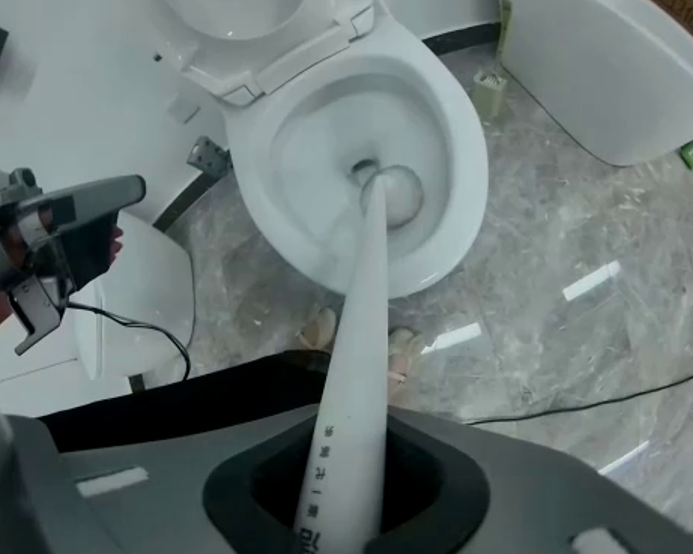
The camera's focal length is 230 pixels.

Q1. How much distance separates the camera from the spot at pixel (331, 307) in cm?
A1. 69.1 centimetres

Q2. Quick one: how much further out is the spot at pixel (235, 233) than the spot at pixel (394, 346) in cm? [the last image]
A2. 34.5 centimetres

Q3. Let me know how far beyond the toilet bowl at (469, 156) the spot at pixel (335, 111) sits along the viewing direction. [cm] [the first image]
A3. 21.9 centimetres

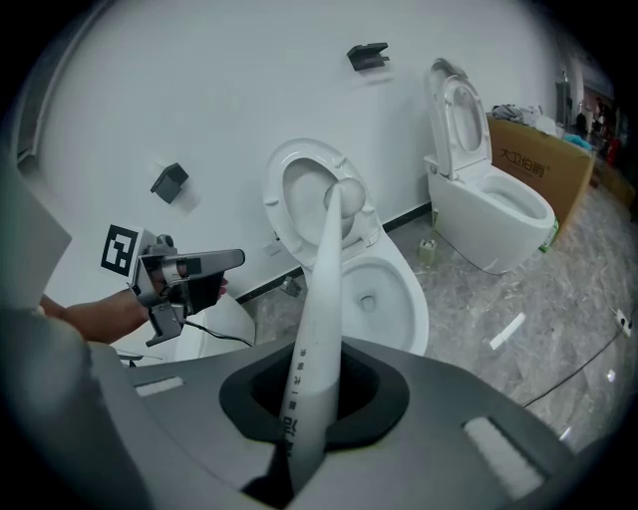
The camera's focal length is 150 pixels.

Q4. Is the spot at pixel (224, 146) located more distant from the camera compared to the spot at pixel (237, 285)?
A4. no

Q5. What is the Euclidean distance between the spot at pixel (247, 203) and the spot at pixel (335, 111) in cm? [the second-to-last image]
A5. 30.1 centimetres

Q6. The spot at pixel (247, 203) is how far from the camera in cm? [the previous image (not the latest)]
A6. 32.2 centimetres

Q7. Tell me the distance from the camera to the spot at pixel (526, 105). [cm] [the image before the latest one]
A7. 54.8 centimetres

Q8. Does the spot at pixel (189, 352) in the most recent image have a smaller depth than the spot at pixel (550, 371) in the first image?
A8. no

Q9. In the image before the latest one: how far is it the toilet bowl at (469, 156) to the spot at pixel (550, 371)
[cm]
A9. 59.8 centimetres

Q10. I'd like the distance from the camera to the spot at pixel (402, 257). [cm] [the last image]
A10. 49.9 centimetres

